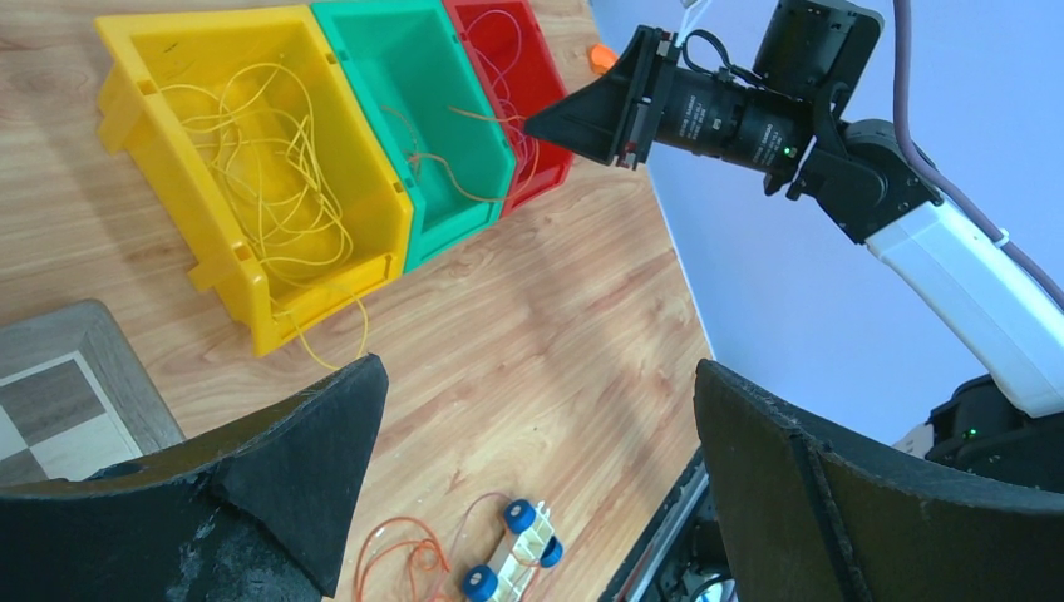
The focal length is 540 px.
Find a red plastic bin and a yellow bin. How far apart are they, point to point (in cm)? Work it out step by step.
Red plastic bin: at (486, 28), depth ≈ 49.6 cm
Yellow bin: at (290, 272), depth ≈ 37.2 cm
Difference in the image plane ≈ 26.2 cm
Depth difference = 49.6 - 37.2 = 12.4 cm
Total distance = √(difference in the image plane² + depth difference²) = √(26.2² + 12.4²) = 29.0 cm
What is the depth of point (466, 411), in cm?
46.7
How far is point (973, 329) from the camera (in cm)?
38.4
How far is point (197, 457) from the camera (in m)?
0.079
